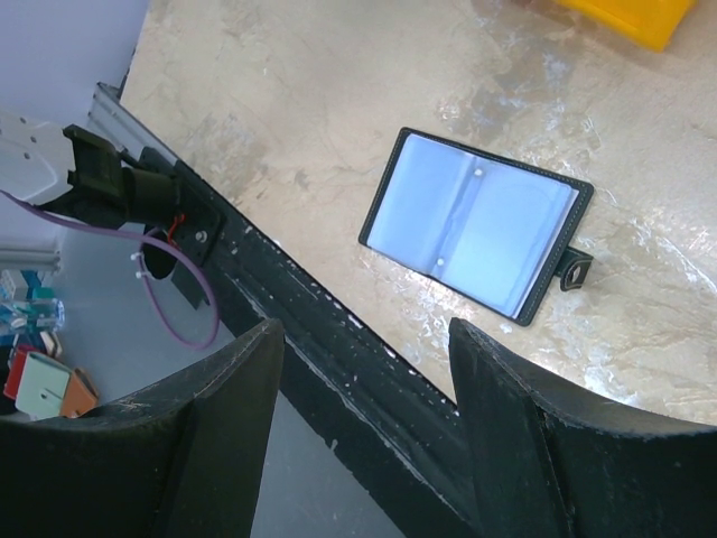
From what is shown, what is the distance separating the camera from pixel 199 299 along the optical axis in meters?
0.511

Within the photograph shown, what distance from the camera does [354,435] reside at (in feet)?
1.246

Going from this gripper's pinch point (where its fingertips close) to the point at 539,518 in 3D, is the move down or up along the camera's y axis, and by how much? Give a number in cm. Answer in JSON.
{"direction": "down", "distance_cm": 2.3}

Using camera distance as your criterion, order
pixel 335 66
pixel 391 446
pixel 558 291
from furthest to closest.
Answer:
pixel 335 66
pixel 391 446
pixel 558 291

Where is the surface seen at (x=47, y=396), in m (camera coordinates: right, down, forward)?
(-0.508, 0.191, 0.692)

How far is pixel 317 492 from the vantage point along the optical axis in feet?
1.321

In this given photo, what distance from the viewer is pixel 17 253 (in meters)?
0.703

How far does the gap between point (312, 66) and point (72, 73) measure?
450 mm

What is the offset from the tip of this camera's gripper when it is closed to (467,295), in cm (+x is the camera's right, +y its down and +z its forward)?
(7.5, -0.4, 17.5)

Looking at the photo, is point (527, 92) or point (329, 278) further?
point (329, 278)

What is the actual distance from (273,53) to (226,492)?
463 millimetres

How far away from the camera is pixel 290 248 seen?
437 millimetres

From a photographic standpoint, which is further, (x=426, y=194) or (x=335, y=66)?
(x=335, y=66)

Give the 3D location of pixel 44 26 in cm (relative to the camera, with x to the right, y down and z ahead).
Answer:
(-43.7, -33.7, 58.9)

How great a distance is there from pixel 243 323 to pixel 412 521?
251mm

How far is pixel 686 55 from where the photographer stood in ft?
0.834

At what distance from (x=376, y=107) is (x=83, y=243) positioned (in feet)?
1.847

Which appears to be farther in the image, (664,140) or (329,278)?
(329,278)

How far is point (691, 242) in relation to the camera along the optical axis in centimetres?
25.2

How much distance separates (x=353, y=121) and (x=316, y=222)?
98mm

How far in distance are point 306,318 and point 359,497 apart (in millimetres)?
163

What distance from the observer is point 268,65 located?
461 millimetres

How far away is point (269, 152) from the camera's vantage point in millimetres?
457

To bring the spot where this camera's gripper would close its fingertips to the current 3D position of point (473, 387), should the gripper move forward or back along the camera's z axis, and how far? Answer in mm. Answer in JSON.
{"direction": "back", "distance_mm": 35}

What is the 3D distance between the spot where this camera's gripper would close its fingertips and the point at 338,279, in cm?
25.4

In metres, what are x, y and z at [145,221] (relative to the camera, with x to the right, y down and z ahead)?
(-0.255, -0.063, 0.503)

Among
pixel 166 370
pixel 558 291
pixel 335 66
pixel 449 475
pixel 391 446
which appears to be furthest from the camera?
pixel 166 370
